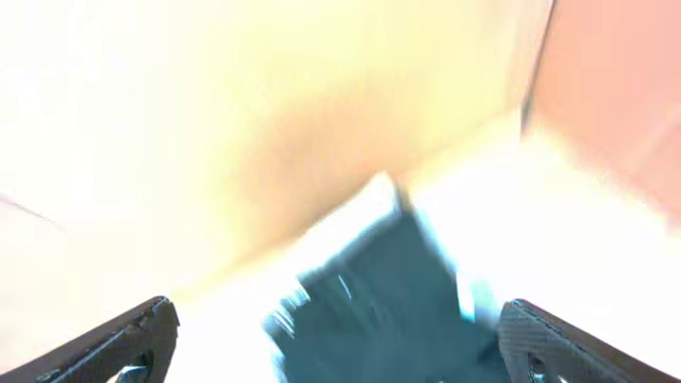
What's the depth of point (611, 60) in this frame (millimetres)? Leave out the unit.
438
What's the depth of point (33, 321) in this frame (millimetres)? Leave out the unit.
441
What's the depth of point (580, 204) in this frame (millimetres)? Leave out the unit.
517
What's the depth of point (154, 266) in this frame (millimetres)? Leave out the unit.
478
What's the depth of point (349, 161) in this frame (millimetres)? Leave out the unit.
509
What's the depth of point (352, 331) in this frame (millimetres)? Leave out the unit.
381
